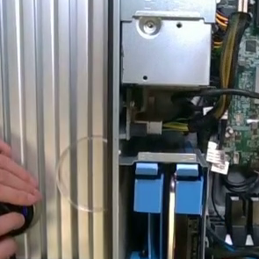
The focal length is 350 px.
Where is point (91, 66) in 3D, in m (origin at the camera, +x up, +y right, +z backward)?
(0.075, -0.043, -0.428)

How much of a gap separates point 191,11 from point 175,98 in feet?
0.343

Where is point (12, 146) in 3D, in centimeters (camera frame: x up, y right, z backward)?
(-2.1, -14.2, -44.7)

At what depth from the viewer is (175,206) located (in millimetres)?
265

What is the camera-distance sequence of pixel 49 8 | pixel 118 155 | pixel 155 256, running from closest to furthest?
pixel 118 155, pixel 155 256, pixel 49 8

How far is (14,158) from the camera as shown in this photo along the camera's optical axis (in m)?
0.448

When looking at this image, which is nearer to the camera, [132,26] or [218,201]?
[132,26]

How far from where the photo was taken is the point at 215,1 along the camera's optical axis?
0.778 ft

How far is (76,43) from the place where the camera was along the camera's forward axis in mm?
428

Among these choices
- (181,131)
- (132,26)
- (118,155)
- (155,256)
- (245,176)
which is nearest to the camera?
(132,26)

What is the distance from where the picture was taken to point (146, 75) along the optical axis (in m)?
0.249

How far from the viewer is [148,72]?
0.249 metres

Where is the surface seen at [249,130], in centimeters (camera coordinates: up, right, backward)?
(-0.1, 13.9, -38.5)

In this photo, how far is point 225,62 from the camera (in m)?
0.305

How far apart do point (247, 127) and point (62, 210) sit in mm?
250

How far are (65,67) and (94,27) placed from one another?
0.190 feet

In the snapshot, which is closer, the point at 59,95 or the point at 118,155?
the point at 118,155

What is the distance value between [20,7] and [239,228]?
0.351 metres

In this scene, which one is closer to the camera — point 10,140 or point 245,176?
point 245,176

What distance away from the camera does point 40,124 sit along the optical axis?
44.1 cm

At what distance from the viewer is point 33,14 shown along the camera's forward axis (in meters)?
0.431

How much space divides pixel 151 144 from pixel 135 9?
0.372 feet

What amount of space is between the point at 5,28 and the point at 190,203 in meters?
0.314
